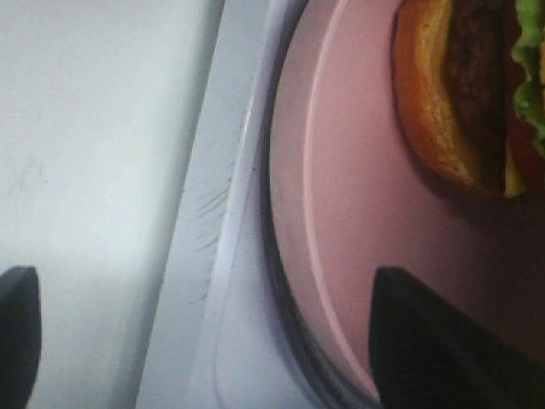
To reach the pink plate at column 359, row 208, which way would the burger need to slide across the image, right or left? left
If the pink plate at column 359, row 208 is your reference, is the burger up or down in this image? up
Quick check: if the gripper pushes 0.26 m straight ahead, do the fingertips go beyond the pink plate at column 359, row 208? yes
